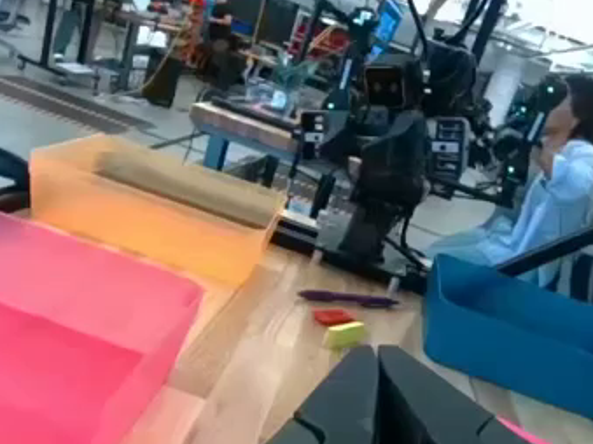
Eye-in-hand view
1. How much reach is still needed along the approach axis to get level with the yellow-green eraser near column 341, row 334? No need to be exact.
0.40 m more.
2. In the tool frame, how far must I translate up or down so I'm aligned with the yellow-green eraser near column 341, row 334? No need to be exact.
Shift 0.18 m down.
